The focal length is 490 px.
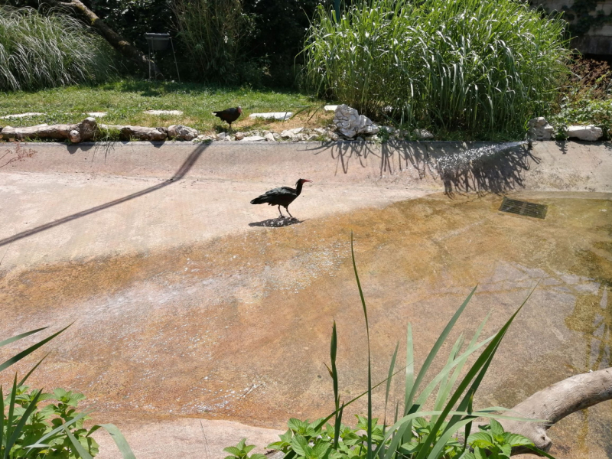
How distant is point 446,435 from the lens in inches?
49.0

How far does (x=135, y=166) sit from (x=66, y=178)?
2.59 ft

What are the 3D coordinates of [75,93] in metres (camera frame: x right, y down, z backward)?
(-4.12, -2.43, -8.80)

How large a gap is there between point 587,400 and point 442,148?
4.79 m

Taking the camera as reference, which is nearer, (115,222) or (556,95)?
(115,222)

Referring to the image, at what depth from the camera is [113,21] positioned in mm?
11617

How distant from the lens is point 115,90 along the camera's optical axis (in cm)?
927

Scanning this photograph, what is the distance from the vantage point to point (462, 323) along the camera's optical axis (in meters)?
3.60

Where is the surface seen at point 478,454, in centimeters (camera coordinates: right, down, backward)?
(52, 68, -149)

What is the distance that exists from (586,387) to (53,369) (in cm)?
291

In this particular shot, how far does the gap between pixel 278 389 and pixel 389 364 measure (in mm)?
726

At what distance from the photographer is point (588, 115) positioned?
7.44 meters

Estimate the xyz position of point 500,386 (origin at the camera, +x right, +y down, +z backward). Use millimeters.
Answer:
(1189, 960, -3010)

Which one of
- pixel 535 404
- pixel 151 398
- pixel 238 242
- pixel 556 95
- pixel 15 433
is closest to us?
pixel 15 433

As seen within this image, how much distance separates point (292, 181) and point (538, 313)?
3.25 metres

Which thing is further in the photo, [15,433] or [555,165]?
[555,165]

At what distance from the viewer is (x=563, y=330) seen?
11.7 ft

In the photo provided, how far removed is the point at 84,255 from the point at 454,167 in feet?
15.0

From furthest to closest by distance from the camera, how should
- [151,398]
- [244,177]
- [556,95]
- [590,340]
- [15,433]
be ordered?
[556,95] → [244,177] → [590,340] → [151,398] → [15,433]

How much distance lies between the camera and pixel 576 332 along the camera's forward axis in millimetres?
3545

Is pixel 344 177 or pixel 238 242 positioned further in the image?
pixel 344 177

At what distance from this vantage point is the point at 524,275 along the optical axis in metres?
4.27

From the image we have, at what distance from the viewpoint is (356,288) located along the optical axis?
3.96m
